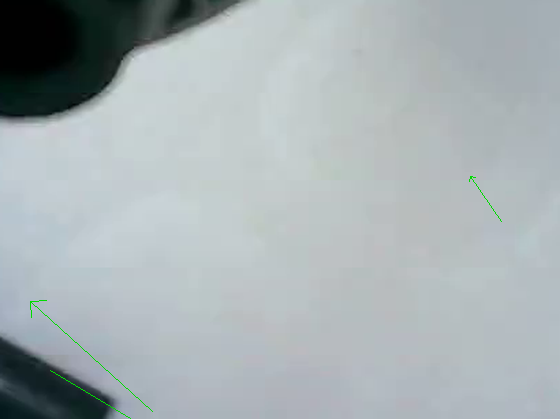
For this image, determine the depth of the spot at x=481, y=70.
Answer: About 233 millimetres.
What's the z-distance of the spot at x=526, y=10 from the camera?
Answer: About 230 millimetres.
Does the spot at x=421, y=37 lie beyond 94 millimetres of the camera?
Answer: Yep.
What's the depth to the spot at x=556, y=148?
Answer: About 240 millimetres.
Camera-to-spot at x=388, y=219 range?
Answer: About 241 millimetres.
